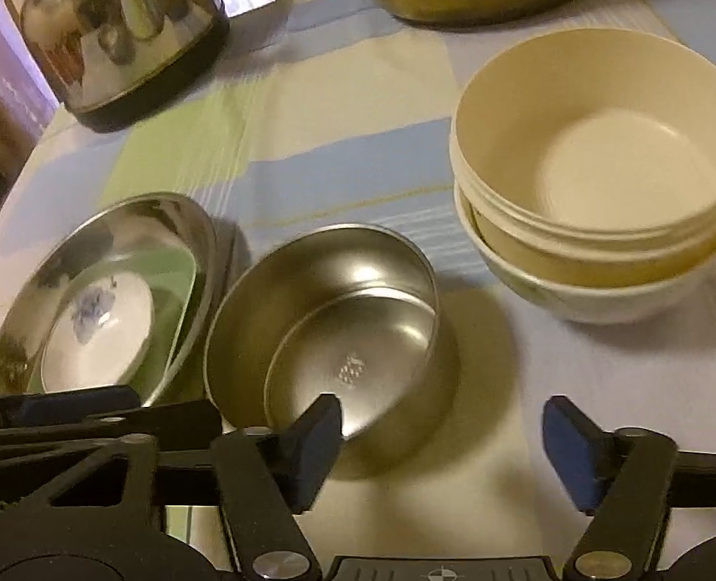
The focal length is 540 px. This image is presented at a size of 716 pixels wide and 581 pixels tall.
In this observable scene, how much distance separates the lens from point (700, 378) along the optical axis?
195 millimetres

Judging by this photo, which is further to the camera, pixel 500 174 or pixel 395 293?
pixel 395 293

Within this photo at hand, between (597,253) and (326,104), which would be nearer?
(597,253)

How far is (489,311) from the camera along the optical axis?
256 millimetres

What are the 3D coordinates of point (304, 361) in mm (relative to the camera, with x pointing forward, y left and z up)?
(279, 28, -36)

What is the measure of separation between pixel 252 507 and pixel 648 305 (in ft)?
0.518

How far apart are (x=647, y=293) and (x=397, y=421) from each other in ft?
0.337

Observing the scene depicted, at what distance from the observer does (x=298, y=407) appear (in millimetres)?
264

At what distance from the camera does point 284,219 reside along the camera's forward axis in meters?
0.354

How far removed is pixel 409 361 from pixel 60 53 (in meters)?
0.506

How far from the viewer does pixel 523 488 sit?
0.664ft

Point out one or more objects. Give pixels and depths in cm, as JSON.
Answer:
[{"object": "cream bowls", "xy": [605, 157], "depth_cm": 22.7}]

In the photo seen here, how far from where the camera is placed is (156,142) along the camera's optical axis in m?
0.499

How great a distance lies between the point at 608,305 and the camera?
176 millimetres

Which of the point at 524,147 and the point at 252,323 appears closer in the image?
the point at 524,147

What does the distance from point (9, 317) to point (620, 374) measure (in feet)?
1.354

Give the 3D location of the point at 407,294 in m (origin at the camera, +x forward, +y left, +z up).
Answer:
(0.273, -0.025, -0.002)

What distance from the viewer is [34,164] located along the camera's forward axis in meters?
0.610
